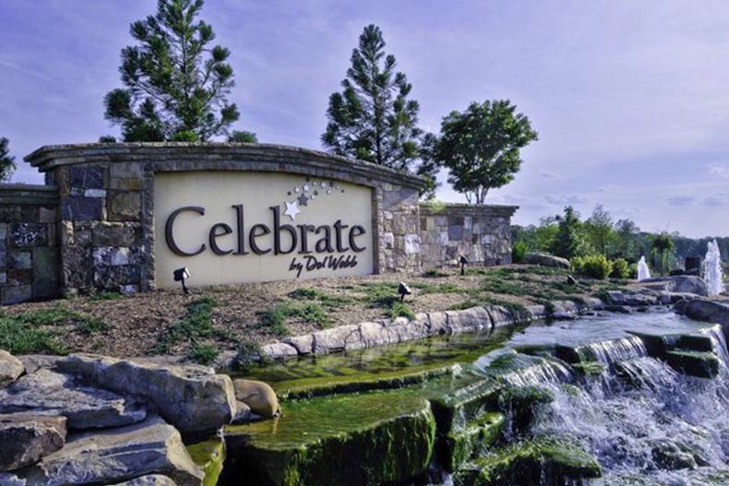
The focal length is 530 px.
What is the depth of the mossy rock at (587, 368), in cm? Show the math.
Edges: (572, 368), (604, 367)
Actual size ≈ 32.9 cm
Size in pixels = √((604 − 572)² + (368 − 367)²) = 32 px
Distance = focal length × actual size / size in pixels = 530 × 32.9 / 32 = 544.9 cm
